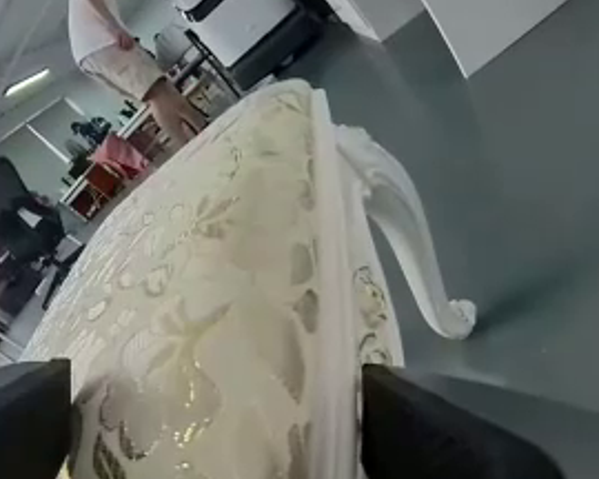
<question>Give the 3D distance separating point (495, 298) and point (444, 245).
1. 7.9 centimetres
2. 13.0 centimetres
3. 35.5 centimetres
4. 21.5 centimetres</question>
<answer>2. 13.0 centimetres</answer>
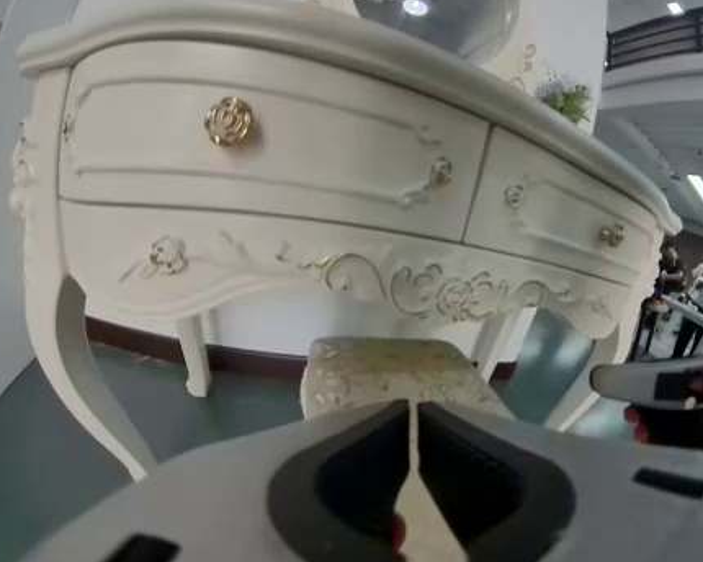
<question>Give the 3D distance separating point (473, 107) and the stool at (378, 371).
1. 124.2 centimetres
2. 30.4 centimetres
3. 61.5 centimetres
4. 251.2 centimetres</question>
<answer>2. 30.4 centimetres</answer>
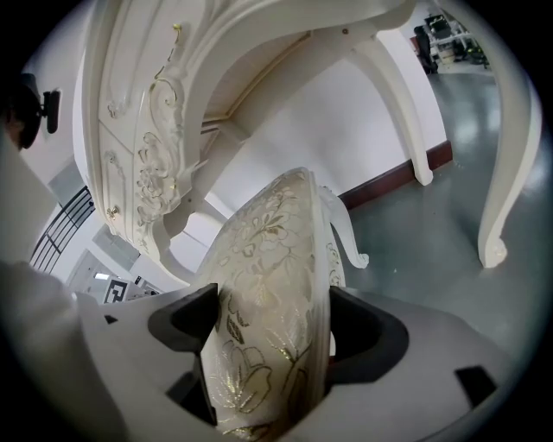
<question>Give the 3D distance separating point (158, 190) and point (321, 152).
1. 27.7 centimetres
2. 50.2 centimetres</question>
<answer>2. 50.2 centimetres</answer>
